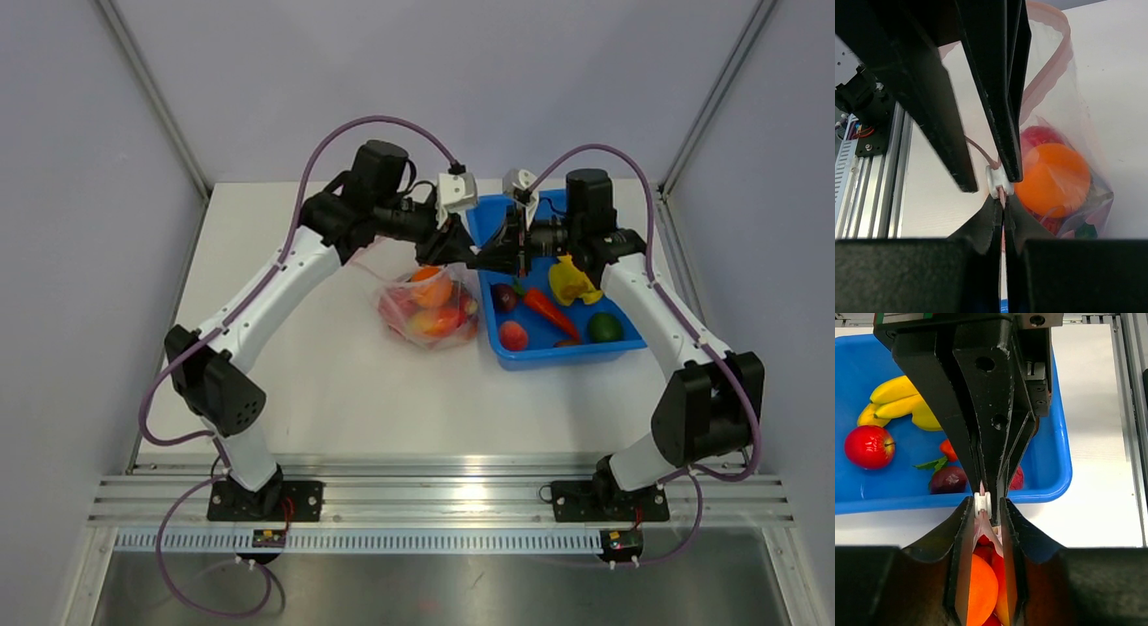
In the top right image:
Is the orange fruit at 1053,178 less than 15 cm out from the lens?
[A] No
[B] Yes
A
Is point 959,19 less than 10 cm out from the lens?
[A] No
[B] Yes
B
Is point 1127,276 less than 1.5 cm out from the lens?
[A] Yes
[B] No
B
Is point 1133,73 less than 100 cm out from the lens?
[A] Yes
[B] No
A
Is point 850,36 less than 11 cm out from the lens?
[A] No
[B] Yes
B
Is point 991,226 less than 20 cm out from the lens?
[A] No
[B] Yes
B
